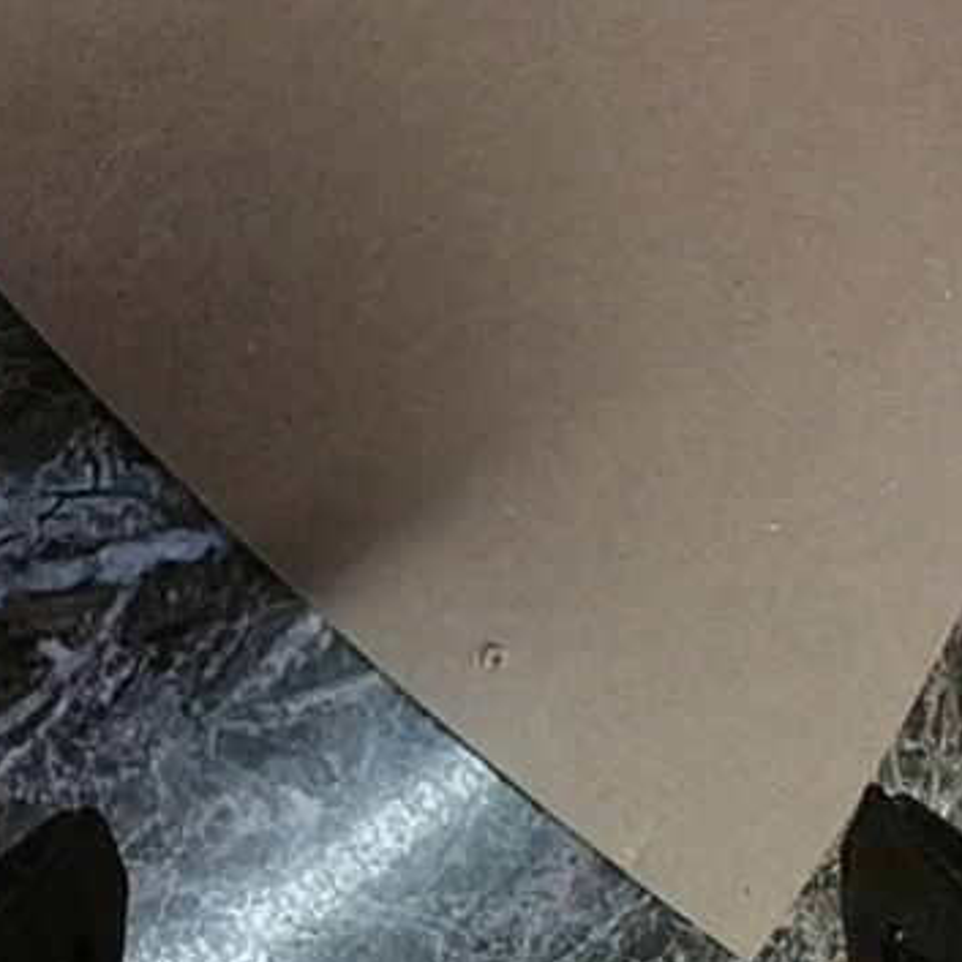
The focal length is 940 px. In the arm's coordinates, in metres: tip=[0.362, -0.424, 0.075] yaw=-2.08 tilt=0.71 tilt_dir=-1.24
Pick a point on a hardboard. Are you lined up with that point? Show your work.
Hardboard: at (538, 143)
Spot straight below the gripper: (314, 741)
Offset right in the image ≈ 0.040 m
Offset up in the image ≈ 0.100 m
Image right, in the arm's axes = (cos(yaw), sin(yaw)) = (cos(-2.08), sin(-2.08)) = (-0.487, -0.873)
Image up, in the arm's axes = (-sin(yaw), cos(yaw)) = (0.873, -0.487)
Move = offset right × image right + offset up × image up = 0.040 × (-0.487, -0.873) + 0.100 × (0.873, -0.487) = (0.068, -0.084) m
New position = tip + move = (0.362, -0.424) + (0.068, -0.084) = (0.430, -0.508) m
Length of the move = √(0.068² + (-0.084)²) = 0.108 m
Lined up (within 0.02 m)? 0.108 ≥ 0.02, so no
